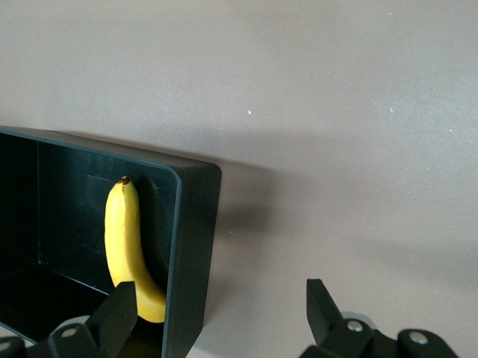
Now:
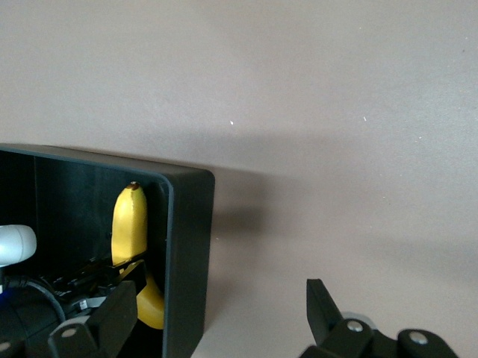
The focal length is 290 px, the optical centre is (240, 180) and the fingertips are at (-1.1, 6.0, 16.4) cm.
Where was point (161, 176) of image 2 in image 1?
[168, 168]
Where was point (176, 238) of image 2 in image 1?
[181, 233]
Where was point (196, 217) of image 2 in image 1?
[201, 212]
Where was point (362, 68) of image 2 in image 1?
[391, 56]
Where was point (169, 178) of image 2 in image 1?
[177, 171]
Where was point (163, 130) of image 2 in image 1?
[177, 119]
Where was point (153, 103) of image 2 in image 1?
[167, 90]
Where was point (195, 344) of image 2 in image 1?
[194, 339]
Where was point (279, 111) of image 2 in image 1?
[300, 101]
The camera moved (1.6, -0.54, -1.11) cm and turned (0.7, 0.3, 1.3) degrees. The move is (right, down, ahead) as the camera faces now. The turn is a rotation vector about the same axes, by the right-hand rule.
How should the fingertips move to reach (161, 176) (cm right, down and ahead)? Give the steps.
Same point in image 1: (168, 168)
Lens distortion: small
Without the rotation = (168, 168) rotated by (-0.7, -0.3, -1.3) degrees = (166, 173)
Disparity in x = 166 - 161 = 5 px, too small to triangulate
Estimated depth ≈ 24.2 cm
Right of the camera = (x - centre x) · depth / focal length = (161 - 240) · 24.2 / 290 = -6.6 cm
Down from the camera = (y - centre y) · depth / focal length = (176 - 180) · 24.2 / 290 = -0.3 cm
Offset = (right, down, depth) - fingertips = (-6.6, -0.3, 24.2) - (-1.1, 6.0, 16.4) = (-5.5, -6.3, 7.8) cm
Would the fingertips close on that exact spot? no
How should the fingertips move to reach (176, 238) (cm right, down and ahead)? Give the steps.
Same point in image 1: (181, 233)
Lens distortion: small
Without the rotation = (181, 233) rotated by (-0.7, -0.3, -1.3) degrees = (181, 238)
Disparity in x = 181 - 176 = 5 px, too small to triangulate
Estimated depth ≈ 25.3 cm
Right of the camera = (x - centre x) · depth / focal length = (176 - 240) · 25.3 / 290 = -5.6 cm
Down from the camera = (y - centre y) · depth / focal length = (238 - 180) · 25.3 / 290 = 5.1 cm
Offset = (right, down, depth) - fingertips = (-5.6, 5.1, 25.3) - (-1.1, 6.0, 16.4) = (-4.5, -0.9, 8.9) cm
Would the fingertips close on that exact spot? no
